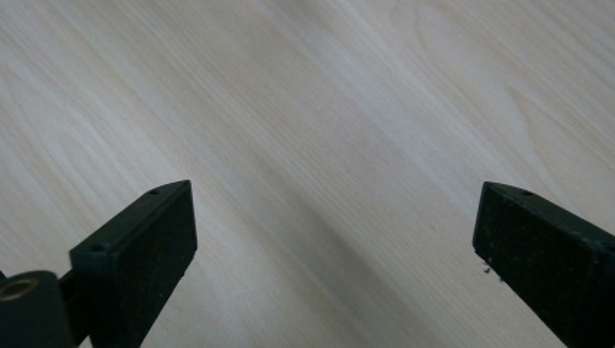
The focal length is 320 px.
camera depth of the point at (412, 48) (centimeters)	17.5
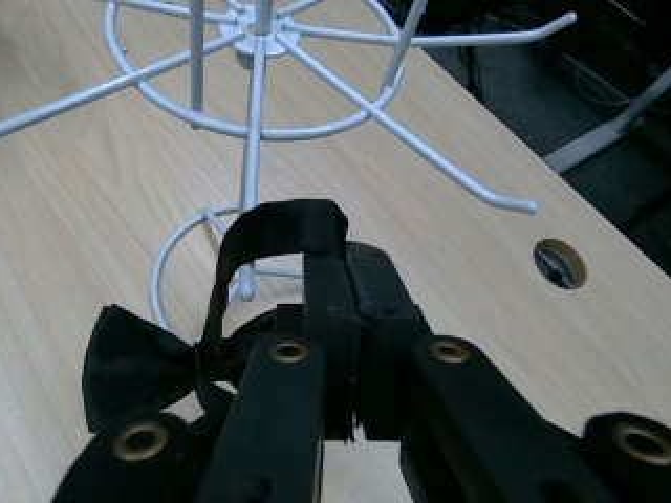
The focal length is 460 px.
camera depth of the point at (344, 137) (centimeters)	42.0
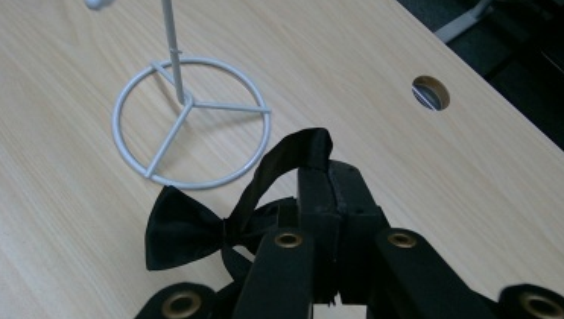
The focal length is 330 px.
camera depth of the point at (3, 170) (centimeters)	25.9
